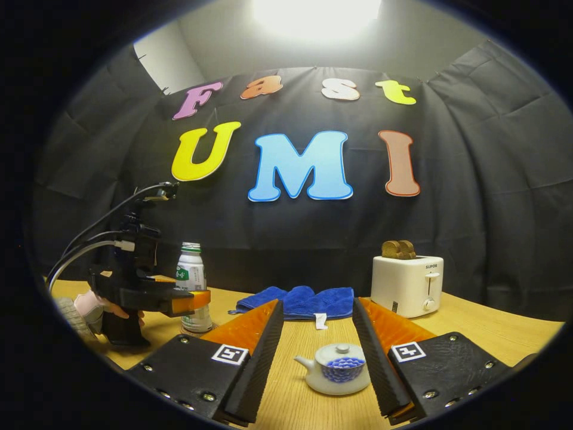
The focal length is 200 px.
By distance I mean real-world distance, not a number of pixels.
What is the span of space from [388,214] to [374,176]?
0.606ft

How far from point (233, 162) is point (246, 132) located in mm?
189

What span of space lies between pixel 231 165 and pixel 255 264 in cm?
47.3

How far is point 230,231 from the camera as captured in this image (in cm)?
71.9

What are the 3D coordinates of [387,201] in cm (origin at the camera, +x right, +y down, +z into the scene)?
(38.8, -6.2, 66.5)

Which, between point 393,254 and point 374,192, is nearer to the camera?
point 393,254

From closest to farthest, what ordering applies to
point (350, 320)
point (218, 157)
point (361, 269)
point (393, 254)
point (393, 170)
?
point (350, 320) → point (393, 254) → point (361, 269) → point (393, 170) → point (218, 157)

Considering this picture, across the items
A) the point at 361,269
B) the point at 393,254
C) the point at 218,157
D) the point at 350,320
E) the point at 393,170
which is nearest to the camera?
the point at 350,320

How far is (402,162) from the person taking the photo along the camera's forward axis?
69.3cm

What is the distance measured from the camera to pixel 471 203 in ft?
1.583

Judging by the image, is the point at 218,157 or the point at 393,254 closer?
the point at 393,254

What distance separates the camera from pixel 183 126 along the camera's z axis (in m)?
0.771

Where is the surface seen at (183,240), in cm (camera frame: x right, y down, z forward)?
(-43.7, 11.5, 71.2)

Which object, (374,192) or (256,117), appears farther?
(256,117)

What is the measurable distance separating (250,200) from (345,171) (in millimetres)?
394

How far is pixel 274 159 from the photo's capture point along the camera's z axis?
757 millimetres

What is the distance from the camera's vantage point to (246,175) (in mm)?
769

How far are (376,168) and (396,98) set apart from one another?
2.222 ft

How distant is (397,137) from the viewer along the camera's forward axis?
2.389 ft

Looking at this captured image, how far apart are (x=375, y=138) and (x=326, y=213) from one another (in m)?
0.478

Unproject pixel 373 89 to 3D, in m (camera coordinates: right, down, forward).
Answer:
(0.506, -0.909, 0.857)

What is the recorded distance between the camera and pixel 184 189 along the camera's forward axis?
737 mm

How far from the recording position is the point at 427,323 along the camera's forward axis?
0.270 m
